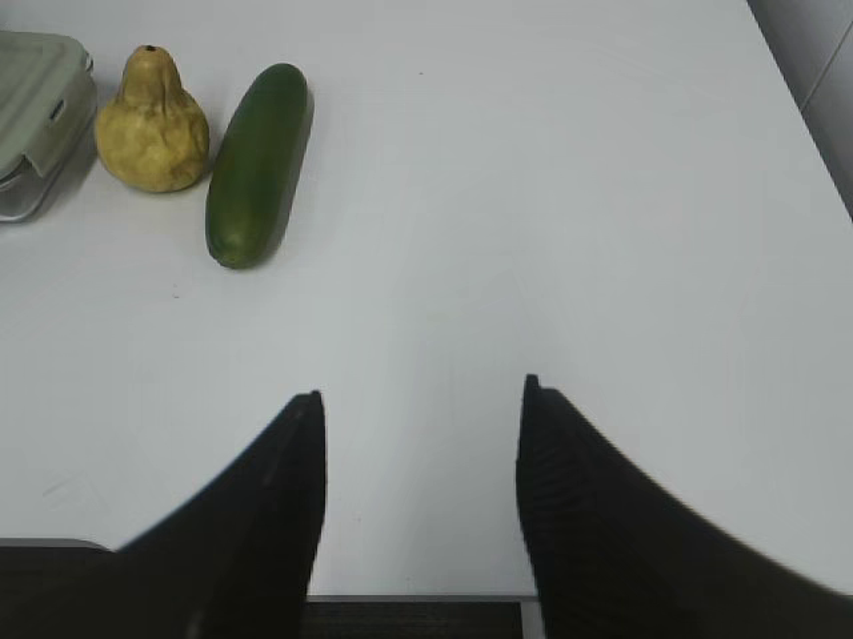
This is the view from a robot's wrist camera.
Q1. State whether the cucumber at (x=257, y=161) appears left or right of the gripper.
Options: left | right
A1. left

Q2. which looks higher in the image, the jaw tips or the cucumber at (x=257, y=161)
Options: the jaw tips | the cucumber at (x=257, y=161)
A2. the cucumber at (x=257, y=161)

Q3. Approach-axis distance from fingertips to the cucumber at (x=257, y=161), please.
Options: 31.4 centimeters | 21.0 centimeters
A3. 31.4 centimeters

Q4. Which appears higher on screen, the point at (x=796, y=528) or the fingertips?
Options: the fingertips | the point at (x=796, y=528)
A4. the fingertips

